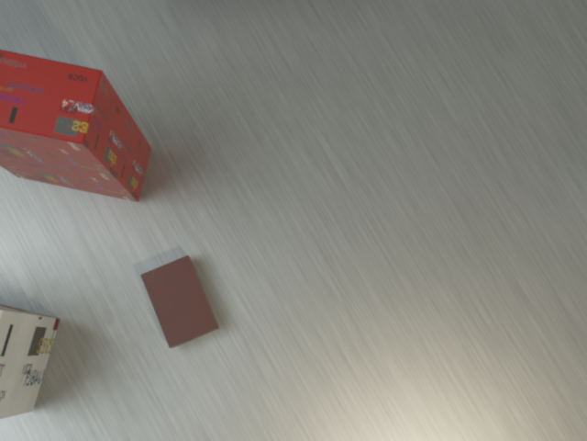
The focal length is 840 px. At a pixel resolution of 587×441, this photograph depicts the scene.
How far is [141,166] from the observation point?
22.25 inches

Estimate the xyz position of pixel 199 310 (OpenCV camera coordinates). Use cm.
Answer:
(-6.2, 5.9, 55.0)

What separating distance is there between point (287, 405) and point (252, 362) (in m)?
0.037

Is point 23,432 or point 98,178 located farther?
point 23,432

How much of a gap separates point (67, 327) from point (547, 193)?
343 millimetres

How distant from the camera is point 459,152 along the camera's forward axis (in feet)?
1.934

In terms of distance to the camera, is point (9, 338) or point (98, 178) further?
point (98, 178)

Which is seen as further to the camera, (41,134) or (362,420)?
(362,420)

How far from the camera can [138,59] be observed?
0.596 m

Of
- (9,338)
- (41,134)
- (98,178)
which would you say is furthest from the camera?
(98,178)

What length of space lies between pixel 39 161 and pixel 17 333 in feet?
0.331

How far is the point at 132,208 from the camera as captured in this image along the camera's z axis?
22.82 inches

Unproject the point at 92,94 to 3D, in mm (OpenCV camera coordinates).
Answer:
(-101, -63, 421)

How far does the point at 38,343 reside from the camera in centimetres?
53.0

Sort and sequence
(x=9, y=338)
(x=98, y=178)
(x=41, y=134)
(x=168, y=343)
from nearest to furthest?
(x=41, y=134), (x=9, y=338), (x=98, y=178), (x=168, y=343)

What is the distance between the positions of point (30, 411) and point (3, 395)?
0.229 feet

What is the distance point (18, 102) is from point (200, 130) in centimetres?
18.4

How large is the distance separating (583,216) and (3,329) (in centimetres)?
38.7

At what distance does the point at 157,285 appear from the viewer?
553 mm

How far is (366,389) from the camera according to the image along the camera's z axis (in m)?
0.563

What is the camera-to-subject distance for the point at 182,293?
55.2cm

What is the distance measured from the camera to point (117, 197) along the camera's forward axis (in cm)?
57.8

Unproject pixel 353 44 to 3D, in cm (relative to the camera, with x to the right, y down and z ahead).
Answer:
(4.3, -12.6, 60.0)
